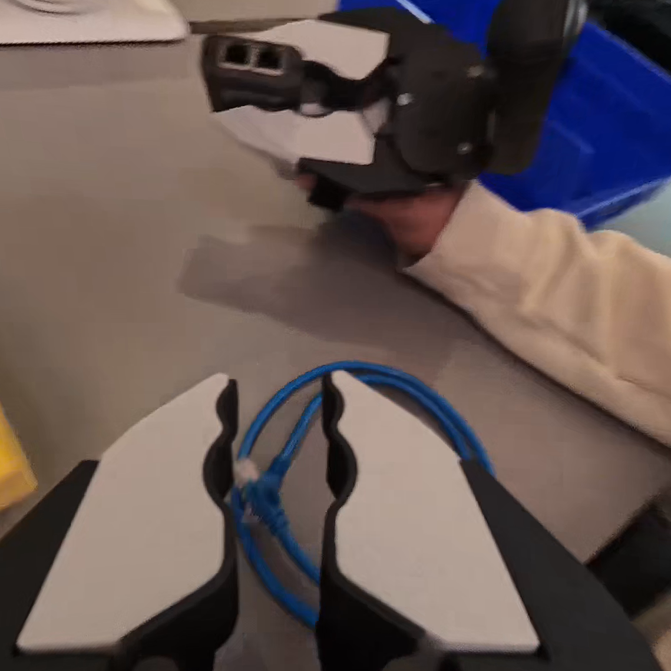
The blue bin at (608, 112) sits deeper in the scene than the spot at pixel (82, 568), by 0.473 metres.
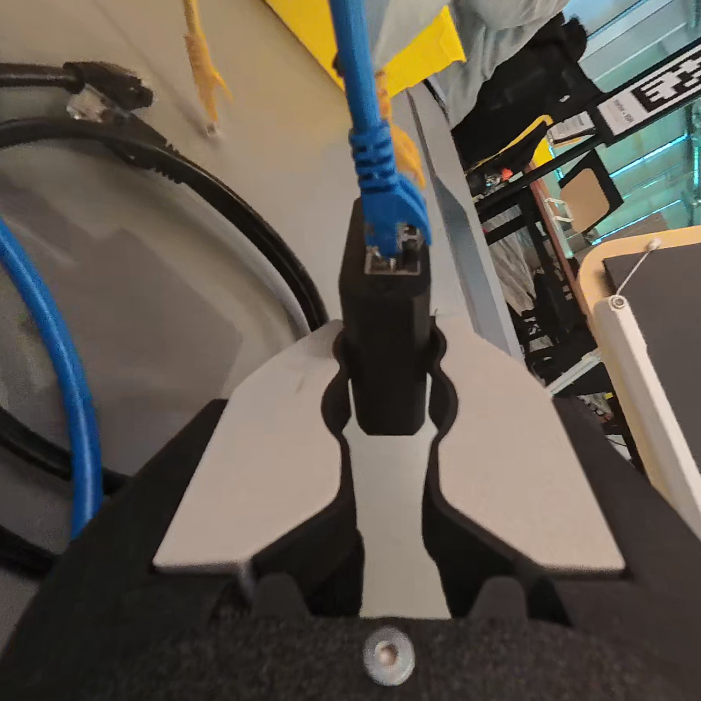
The switch at (384, 331) sits deeper in the scene than the spot at pixel (100, 550), by 0.035 metres.
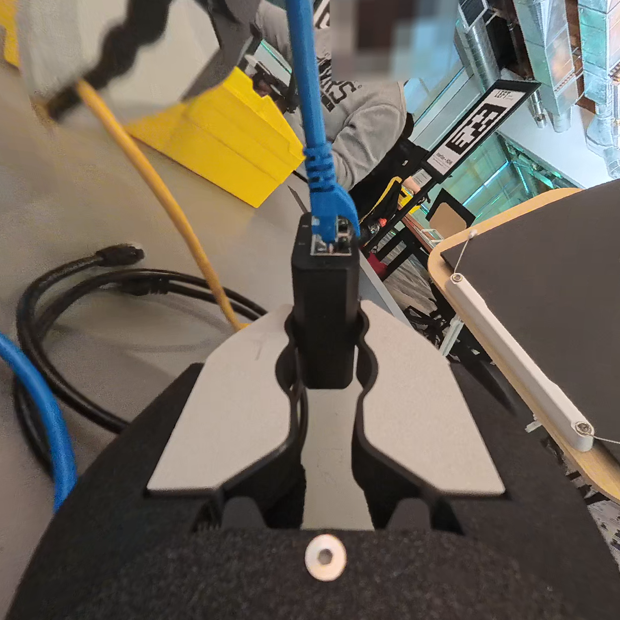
The spot at pixel (400, 167) sits deeper in the scene than the wood-edged black board at (593, 321), by 1.018 metres.
